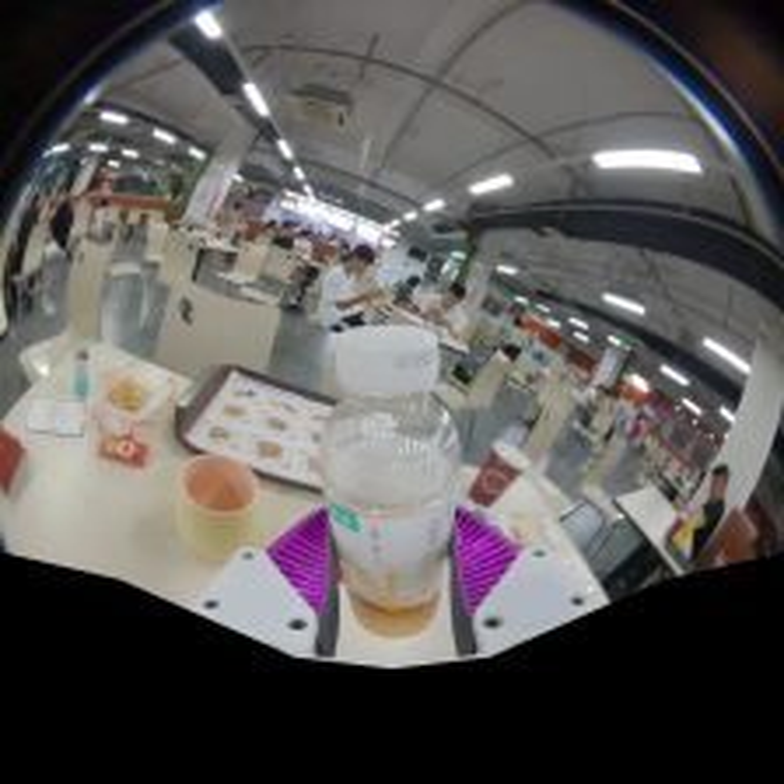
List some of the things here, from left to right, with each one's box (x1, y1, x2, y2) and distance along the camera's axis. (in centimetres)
beige chair: [144, 231, 203, 326]; 156.6 cm
beige chair: [144, 224, 168, 266]; 220.5 cm
beige chair: [154, 280, 280, 378]; 69.9 cm
yellow cup: [178, 455, 259, 560]; 30.4 cm
beige chair: [217, 242, 270, 290]; 312.6 cm
beige chair: [238, 245, 298, 304]; 339.5 cm
beige chair: [434, 354, 508, 452]; 209.3 cm
red paper cup: [469, 441, 528, 508]; 54.9 cm
beige chair: [522, 378, 574, 466]; 159.2 cm

